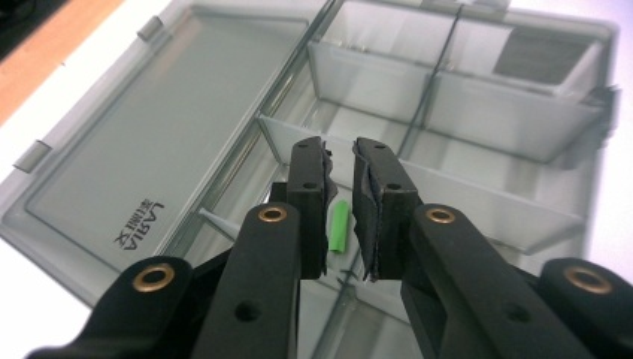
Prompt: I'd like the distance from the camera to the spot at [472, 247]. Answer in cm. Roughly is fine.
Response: approx. 6 cm

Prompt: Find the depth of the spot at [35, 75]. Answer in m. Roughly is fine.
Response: approx. 0.28 m

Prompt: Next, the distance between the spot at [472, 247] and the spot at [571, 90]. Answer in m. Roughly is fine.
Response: approx. 0.15 m

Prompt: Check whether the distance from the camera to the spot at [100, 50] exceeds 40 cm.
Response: no

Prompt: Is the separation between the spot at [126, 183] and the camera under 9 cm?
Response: no

